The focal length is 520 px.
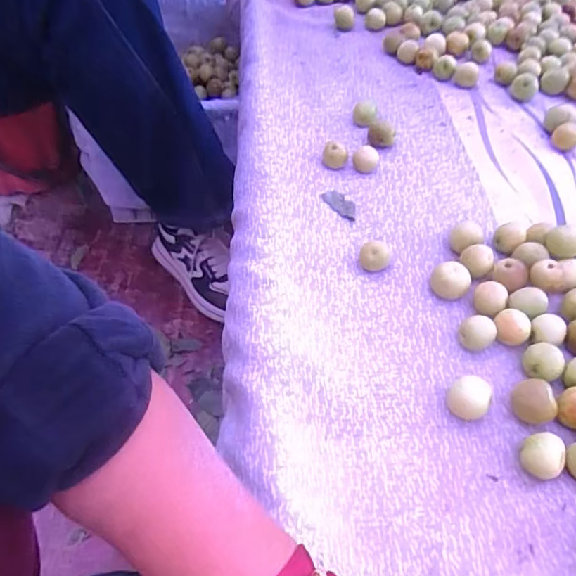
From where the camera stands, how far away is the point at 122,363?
243 millimetres

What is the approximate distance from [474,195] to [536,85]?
24.7cm

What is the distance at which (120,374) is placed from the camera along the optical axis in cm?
24.0

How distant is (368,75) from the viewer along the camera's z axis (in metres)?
0.727

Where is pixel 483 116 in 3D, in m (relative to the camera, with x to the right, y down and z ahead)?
(0.244, -0.213, 0.646)

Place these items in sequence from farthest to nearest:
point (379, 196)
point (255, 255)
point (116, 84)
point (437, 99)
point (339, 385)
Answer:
point (437, 99)
point (116, 84)
point (379, 196)
point (255, 255)
point (339, 385)

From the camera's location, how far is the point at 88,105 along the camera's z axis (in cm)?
64.4

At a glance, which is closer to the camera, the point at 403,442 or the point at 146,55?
the point at 403,442

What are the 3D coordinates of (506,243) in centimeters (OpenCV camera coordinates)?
(20.6, -4.2, 48.5)

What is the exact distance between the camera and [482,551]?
1.023ft

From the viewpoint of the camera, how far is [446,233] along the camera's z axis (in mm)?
494

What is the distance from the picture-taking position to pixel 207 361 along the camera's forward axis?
2.639 feet

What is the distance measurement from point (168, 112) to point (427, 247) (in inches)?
13.66

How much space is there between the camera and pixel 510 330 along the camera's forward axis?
0.408 metres

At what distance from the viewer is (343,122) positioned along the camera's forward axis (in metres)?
0.637

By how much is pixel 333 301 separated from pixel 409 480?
0.160 meters

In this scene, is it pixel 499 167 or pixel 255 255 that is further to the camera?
pixel 499 167

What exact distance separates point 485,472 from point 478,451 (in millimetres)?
16

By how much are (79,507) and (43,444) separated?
39 millimetres

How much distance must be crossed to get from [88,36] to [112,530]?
0.502 m

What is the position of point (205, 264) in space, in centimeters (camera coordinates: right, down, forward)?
(-12.8, -3.5, 81.1)

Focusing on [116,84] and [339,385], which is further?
[116,84]

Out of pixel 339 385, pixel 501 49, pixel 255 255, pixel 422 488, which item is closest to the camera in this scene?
pixel 422 488
